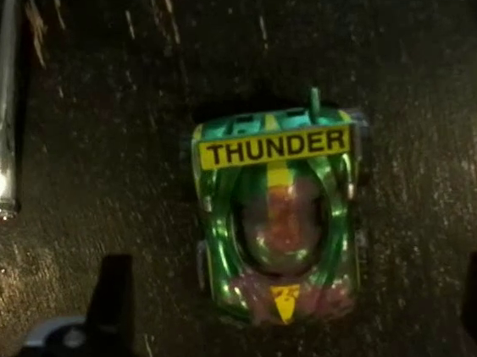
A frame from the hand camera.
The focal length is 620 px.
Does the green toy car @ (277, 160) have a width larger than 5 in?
No

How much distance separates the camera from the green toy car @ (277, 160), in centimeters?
About 19.2 cm

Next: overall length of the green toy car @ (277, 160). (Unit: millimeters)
About 72 mm

